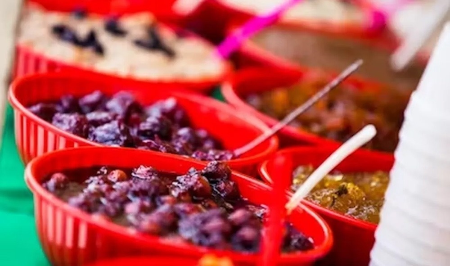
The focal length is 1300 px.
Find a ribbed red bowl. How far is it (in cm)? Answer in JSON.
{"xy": [145, 93], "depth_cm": 112.6}
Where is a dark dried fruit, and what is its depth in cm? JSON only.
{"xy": [112, 134], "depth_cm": 96.0}
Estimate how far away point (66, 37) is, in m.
1.235
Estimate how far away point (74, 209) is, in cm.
80.6
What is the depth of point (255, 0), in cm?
155.1
